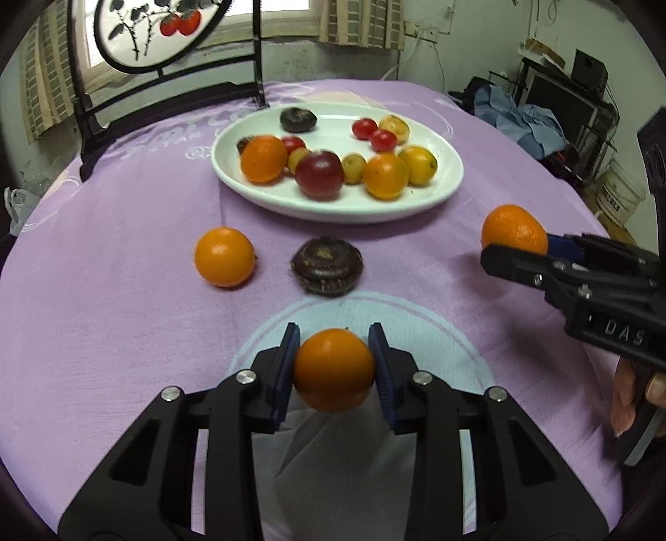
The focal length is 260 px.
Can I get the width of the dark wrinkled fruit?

0.040 m.

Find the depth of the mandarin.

0.116 m.

